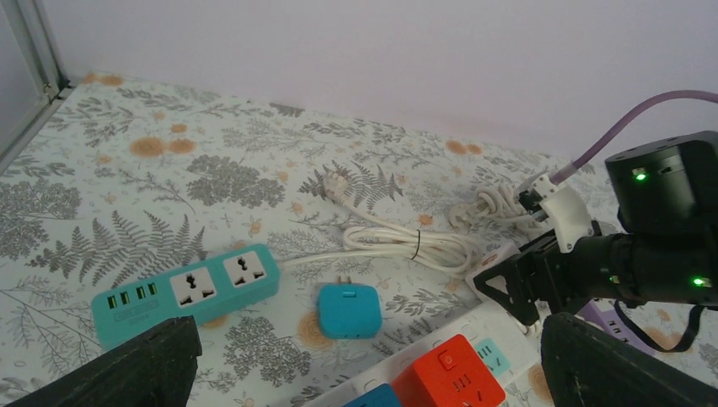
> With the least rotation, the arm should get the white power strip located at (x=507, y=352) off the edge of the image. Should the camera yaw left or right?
left
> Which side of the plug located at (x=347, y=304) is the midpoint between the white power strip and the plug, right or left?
right
